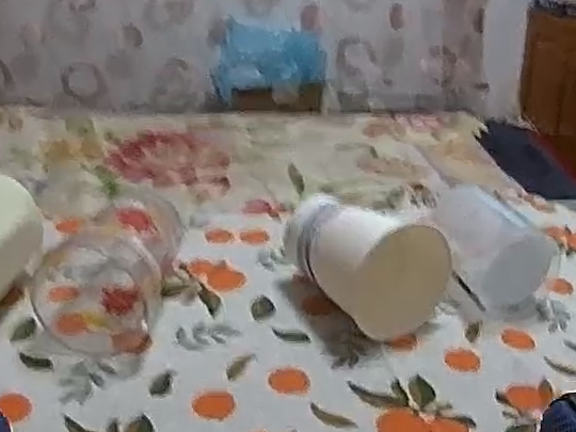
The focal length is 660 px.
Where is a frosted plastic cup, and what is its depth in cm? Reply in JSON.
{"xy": [382, 267], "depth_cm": 34.0}
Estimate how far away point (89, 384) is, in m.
0.320
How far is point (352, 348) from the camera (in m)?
0.357
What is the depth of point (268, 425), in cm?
30.0
